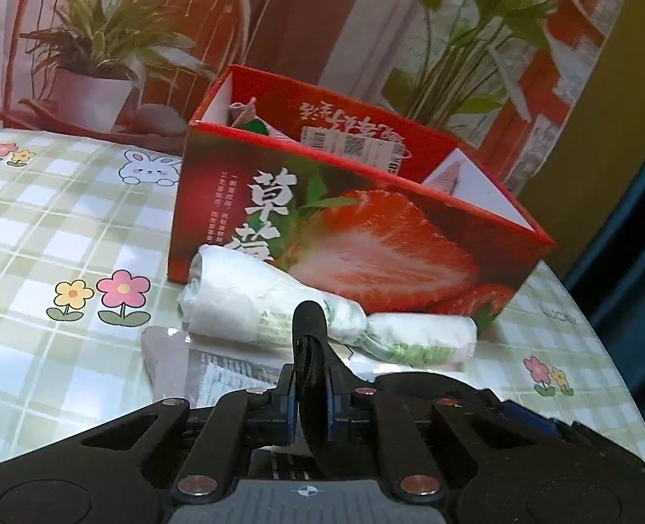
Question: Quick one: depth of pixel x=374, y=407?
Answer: Somewhere near 88 mm.

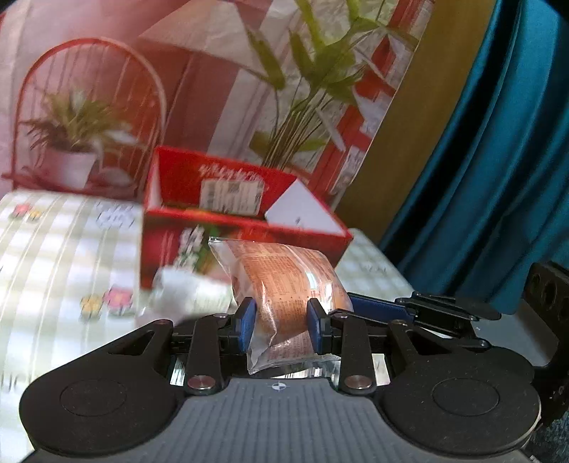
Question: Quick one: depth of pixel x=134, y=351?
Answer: Somewhere near 73 mm.

